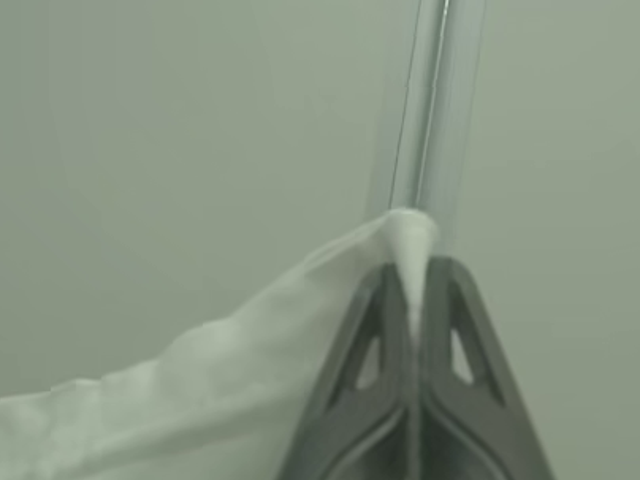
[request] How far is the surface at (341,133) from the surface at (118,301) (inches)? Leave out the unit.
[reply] 8.0
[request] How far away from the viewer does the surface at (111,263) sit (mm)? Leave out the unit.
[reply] 588
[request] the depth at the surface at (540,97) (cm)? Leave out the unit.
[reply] 50.5
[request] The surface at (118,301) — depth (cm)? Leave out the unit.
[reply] 58.1
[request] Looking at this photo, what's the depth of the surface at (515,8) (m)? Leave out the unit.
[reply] 0.520
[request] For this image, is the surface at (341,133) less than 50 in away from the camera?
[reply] Yes
